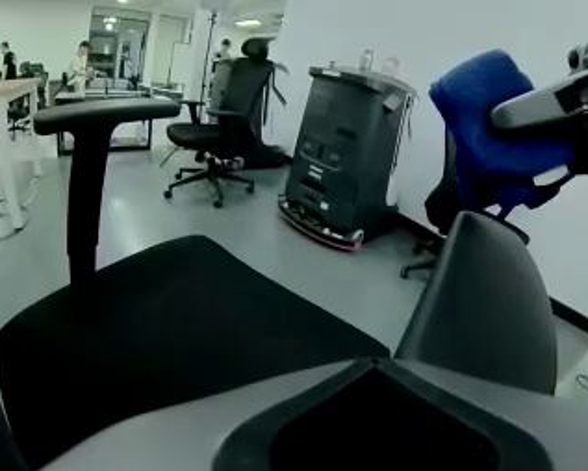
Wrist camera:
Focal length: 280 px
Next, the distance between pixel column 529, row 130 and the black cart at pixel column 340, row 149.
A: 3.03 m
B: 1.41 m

B

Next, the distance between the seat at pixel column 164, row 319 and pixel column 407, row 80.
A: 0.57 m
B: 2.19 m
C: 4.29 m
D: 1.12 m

B

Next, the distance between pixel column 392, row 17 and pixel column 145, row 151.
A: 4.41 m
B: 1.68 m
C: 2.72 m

C

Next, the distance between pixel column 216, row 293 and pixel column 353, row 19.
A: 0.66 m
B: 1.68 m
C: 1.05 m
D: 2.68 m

D

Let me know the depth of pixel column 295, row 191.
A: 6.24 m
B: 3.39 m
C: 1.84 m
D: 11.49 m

C

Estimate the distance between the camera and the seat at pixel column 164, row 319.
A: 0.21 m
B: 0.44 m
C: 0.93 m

B

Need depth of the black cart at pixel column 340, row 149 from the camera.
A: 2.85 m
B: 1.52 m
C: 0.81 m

B

